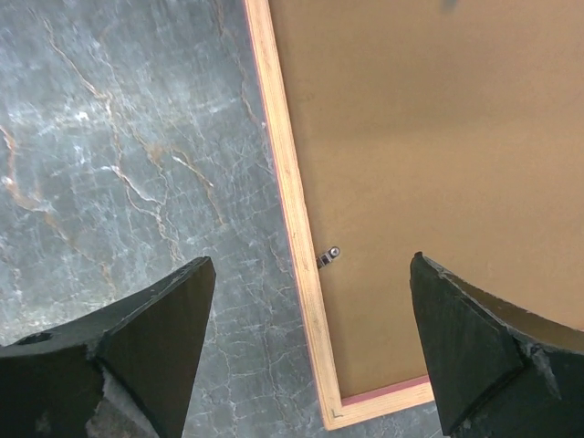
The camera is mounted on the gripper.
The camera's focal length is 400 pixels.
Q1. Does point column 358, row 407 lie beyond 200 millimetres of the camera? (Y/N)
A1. Y

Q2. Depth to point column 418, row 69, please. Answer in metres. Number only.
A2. 0.286

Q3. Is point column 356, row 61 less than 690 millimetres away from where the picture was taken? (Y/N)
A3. Y

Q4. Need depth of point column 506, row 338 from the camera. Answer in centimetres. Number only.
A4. 7.3

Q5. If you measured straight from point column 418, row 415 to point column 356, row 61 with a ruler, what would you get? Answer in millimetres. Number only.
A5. 276

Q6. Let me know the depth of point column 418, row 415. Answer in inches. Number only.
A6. 12.0

